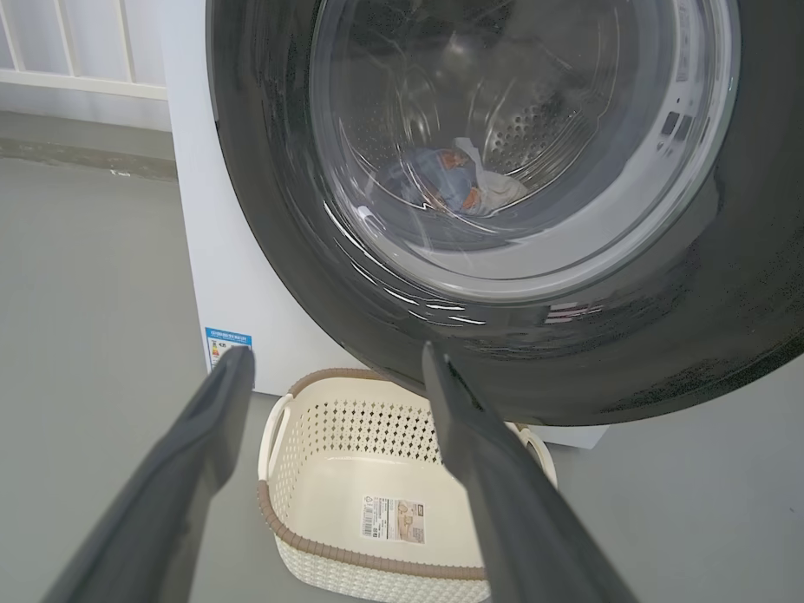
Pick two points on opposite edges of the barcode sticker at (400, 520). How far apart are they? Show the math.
True span ≈ 7.4 cm
Endpoints: (362, 516), (423, 523)
Span in the image = √((423 − 362)² + (523 − 516)²) = 61 px
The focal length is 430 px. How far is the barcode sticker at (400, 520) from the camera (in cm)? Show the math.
Depth = focal length × true span ÷ span in the image = 430 × 7.4 ÷ 61 = 52.2 cm
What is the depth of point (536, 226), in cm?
44.9
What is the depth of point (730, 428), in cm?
68.2
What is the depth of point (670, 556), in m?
0.496
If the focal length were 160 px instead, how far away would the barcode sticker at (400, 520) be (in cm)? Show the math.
Depth = focal length × true span ÷ span in the image = 160 × 7.4 ÷ 61 = 19.4 cm
